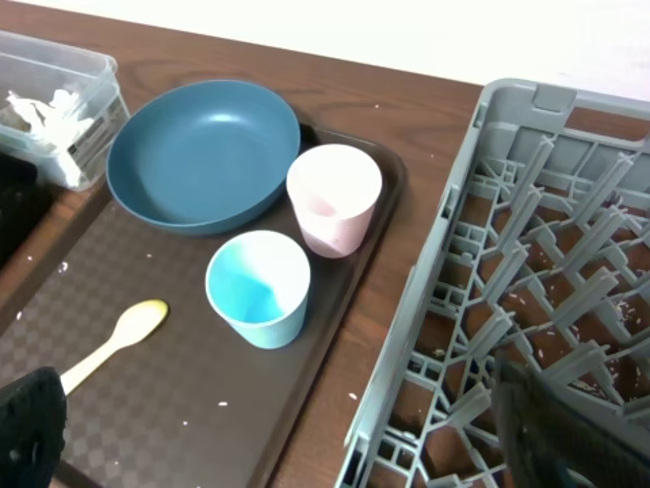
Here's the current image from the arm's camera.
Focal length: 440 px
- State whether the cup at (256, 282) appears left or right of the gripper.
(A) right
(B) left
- B
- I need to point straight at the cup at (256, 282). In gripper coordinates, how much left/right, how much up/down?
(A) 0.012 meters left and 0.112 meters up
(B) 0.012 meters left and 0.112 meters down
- B
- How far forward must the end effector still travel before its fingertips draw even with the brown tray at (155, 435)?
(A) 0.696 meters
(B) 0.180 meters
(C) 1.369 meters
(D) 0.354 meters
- B
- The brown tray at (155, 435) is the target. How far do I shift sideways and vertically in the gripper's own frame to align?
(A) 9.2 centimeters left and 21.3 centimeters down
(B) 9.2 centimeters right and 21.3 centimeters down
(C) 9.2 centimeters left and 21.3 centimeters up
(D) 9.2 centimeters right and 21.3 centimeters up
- A
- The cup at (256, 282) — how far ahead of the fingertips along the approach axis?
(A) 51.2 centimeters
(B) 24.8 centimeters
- B
